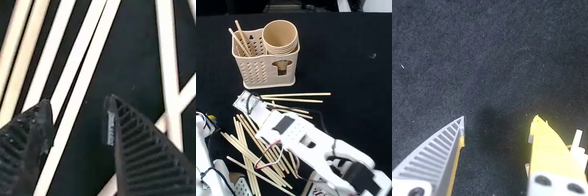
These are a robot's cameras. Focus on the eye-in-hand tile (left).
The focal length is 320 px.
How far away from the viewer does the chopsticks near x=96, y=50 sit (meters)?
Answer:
0.145 meters
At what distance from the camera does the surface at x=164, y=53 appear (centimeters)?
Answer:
14.8 centimeters
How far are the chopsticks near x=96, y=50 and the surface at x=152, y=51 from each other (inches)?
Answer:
1.0 inches
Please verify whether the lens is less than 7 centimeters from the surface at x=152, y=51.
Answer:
No
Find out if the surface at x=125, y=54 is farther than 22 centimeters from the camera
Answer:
No
